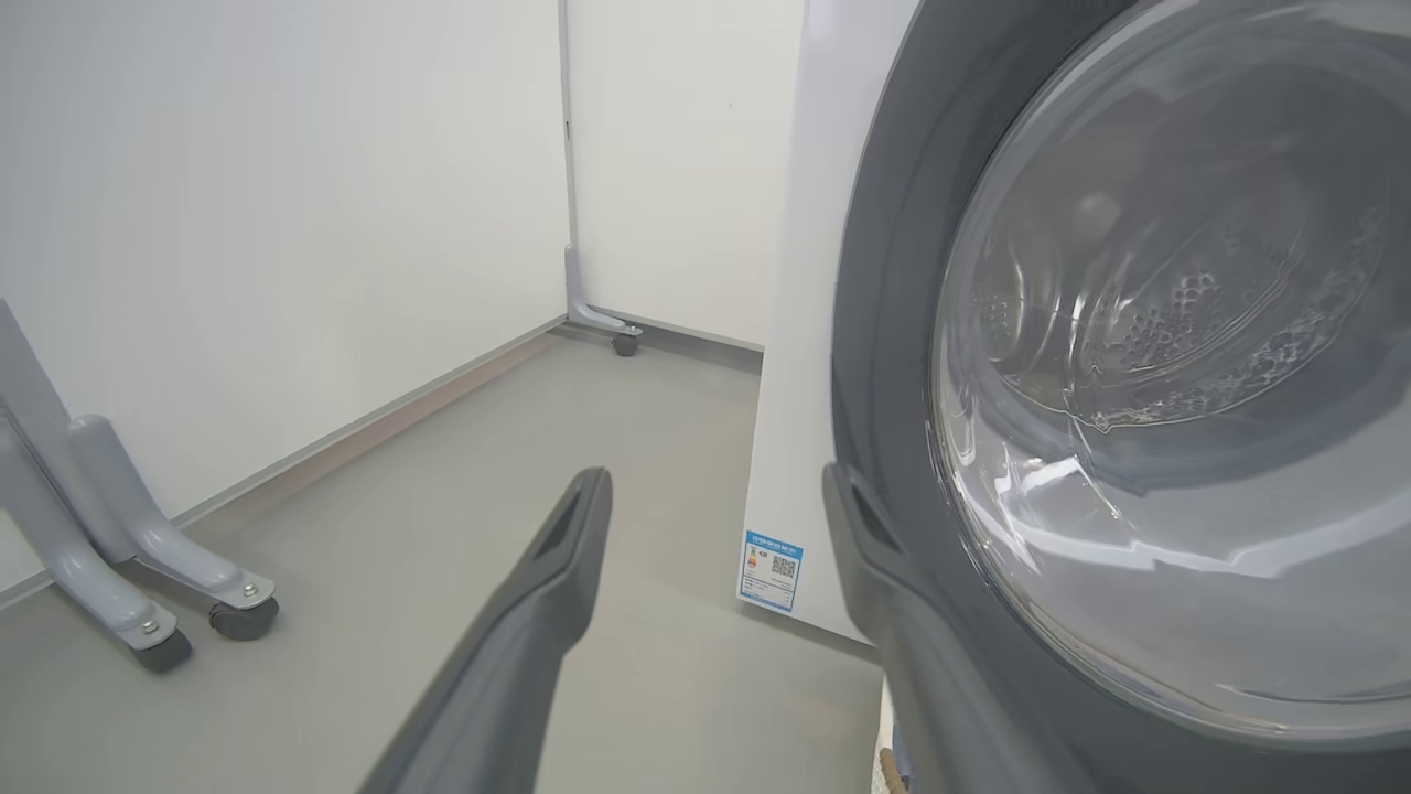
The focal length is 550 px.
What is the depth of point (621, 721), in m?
0.505
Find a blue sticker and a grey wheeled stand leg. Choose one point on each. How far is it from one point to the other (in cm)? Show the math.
Blue sticker: pixel (772, 567), depth: about 56.5 cm
Grey wheeled stand leg: pixel (144, 601), depth: about 51.3 cm
Difference in the image plane: about 62.4 cm
Depth difference = 56.5 - 51.3 = 5.2 cm
Distance = sqrt(difference in the image plane^2 + depth difference^2) = sqrt(62.4^2 + 5.2^2) = 62.6 cm
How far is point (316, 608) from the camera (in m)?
0.584
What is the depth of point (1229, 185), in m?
0.313
